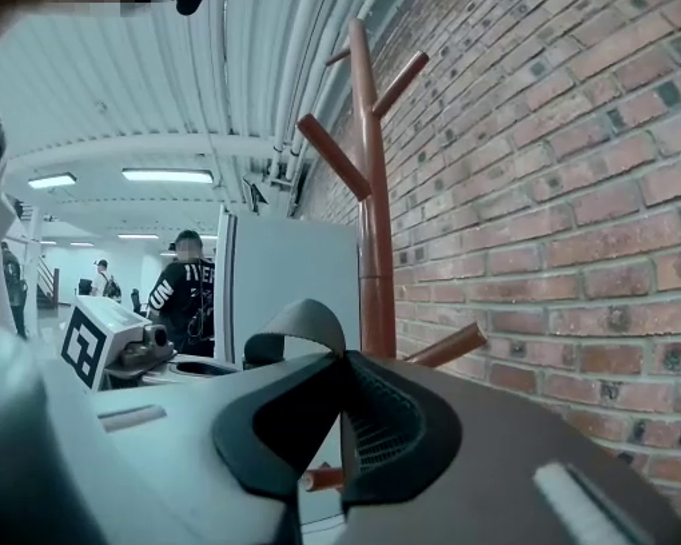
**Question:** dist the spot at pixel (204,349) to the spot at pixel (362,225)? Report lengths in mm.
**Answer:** 1497 millimetres.

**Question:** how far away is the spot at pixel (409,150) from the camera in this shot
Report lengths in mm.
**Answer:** 590 millimetres.

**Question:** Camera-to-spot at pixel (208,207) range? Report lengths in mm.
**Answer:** 3595 millimetres.

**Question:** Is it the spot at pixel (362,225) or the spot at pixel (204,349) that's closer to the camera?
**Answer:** The spot at pixel (362,225).

